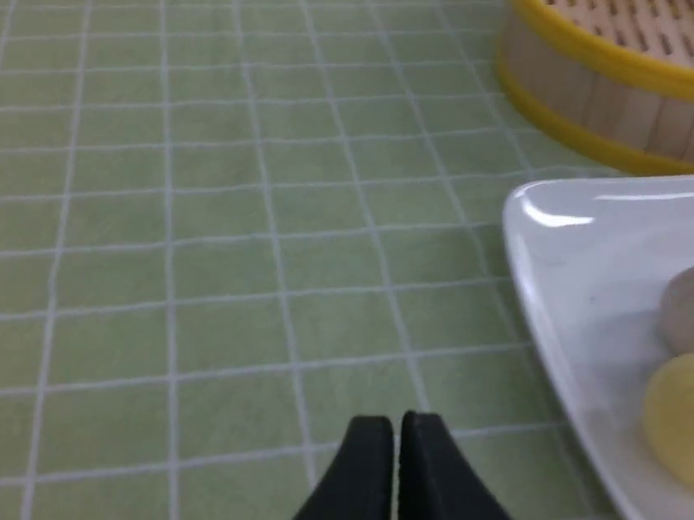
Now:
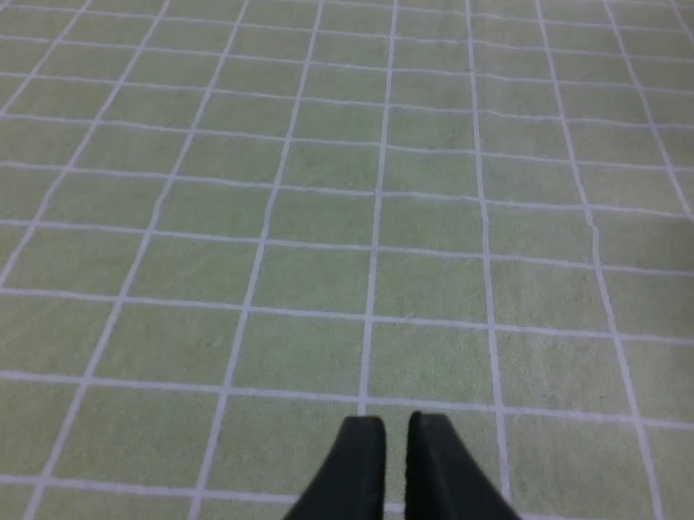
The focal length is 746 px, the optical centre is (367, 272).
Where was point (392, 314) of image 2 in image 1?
[195, 369]
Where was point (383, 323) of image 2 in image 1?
[187, 380]
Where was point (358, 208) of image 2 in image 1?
[148, 261]
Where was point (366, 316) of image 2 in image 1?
[169, 376]
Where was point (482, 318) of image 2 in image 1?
[284, 358]
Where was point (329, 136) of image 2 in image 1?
[111, 186]
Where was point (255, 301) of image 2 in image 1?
[50, 380]
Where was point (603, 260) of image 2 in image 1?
[393, 280]
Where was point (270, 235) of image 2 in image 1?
[58, 305]
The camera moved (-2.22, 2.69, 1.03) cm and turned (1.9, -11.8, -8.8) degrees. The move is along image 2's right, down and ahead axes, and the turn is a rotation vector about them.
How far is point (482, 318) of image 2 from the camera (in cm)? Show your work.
Match in image 1: (284, 358)
Lens distortion: small
Without the rotation = (284, 358) rotated by (-1.9, 11.8, 8.8) degrees = (423, 381)
Parallax in y = 381 − 318 = 63 px
Pixels from centre = 381 − 272 = 109 px
Depth = (focal length × move down − pixels from centre × move ahead) / parallax = (746 × 2.69 − 109 × 1.03) / 63 = (2006.74 − 112.27) / 63 = 1894.47 / 63 = 30.1 cm
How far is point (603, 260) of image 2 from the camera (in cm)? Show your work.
Match in image 1: (393, 280)
Lens distortion: small
Without the rotation = (393, 280) rotated by (-1.9, 11.8, 8.8) degrees = (546, 321)
Parallax in y = 321 − 260 = 61 px
Pixels from centre = 321 − 272 = 49 px
Depth = (focal length × move down − pixels from centre × move ahead) / parallax = (746 × 2.69 − 49 × 1.03) / 61 = (2006.74 − 50.47) / 61 = 1956.27 / 61 = 32.1 cm
